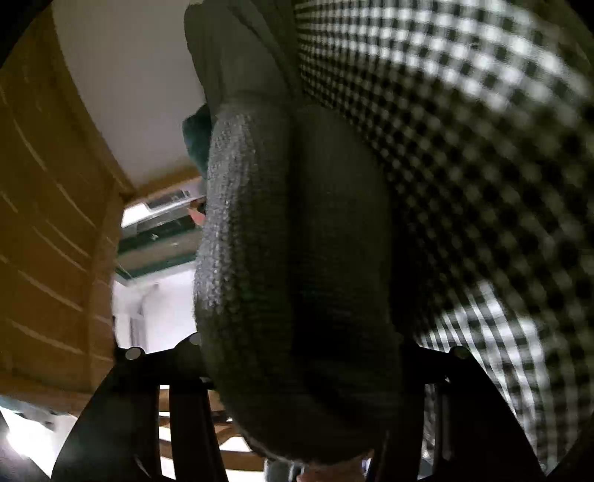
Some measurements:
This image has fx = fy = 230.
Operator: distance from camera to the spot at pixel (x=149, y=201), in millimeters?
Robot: About 1173 millimeters from the camera.
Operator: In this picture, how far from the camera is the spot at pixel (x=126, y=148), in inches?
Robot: It's roughly 34.5 inches from the lens.
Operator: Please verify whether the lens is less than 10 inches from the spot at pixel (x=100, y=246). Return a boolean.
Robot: false
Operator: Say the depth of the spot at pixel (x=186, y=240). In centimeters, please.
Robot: Roughly 192.1 centimeters from the viewpoint.
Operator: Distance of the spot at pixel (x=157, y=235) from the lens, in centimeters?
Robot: Roughly 180.3 centimeters from the viewpoint.
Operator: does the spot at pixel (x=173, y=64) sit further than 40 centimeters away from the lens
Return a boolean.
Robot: true
